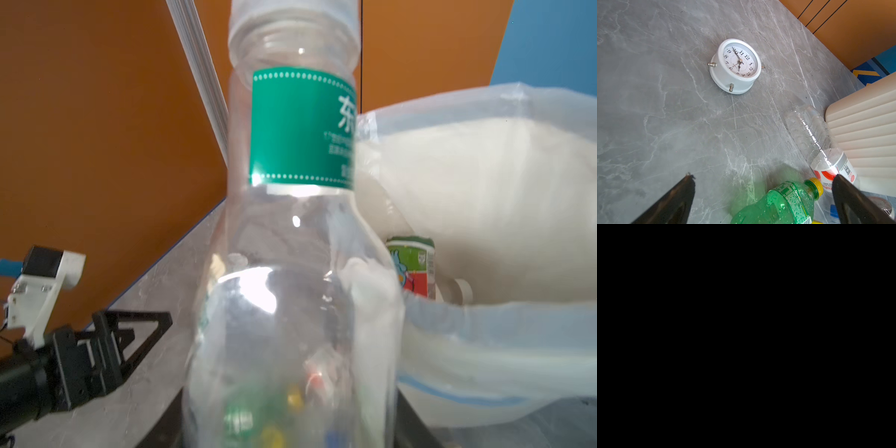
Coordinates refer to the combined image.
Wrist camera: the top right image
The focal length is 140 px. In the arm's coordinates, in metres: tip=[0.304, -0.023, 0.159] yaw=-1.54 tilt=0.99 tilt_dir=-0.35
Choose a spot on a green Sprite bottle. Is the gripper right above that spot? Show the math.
Green Sprite bottle: at (777, 208)
Where the gripper would land: (712, 177)
Error right in the picture ~ 0.077 m
Error up in the picture ~ -0.035 m
Picture right, in the arm's axes = (cos(yaw), sin(yaw)) = (cos(-1.54), sin(-1.54)) = (0.031, -1.000)
Picture up, in the arm's axes = (-sin(yaw), cos(yaw)) = (1.000, 0.031)
Move = error right * picture right + error up * picture up = 0.077 * (0.031, -1.000) + (-0.035) * (1.000, 0.031) = (-0.033, -0.078) m
Target = tip + move = (0.304, -0.023) + (-0.033, -0.078) = (0.271, -0.101) m
Distance to move = sqrt((-0.033)**2 + (-0.078)**2) = 0.085 m
Lined up (within 0.02 m)? 0.085 >= 0.02, so no
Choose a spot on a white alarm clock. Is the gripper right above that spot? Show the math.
White alarm clock: at (736, 65)
Where the gripper would land: (712, 177)
Error right in the picture ~ 0.009 m
Error up in the picture ~ 0.166 m
Picture right, in the arm's axes = (cos(yaw), sin(yaw)) = (cos(-1.54), sin(-1.54)) = (0.031, -1.000)
Picture up, in the arm's axes = (-sin(yaw), cos(yaw)) = (1.000, 0.031)
Move = error right * picture right + error up * picture up = 0.009 * (0.031, -1.000) + 0.166 * (1.000, 0.031) = (0.166, -0.004) m
Target = tip + move = (0.304, -0.023) + (0.166, -0.004) = (0.470, -0.027) m
Distance to move = sqrt(0.166**2 + (-0.004)**2) = 0.166 m
Lined up (within 0.02 m)? 0.166 >= 0.02, so no
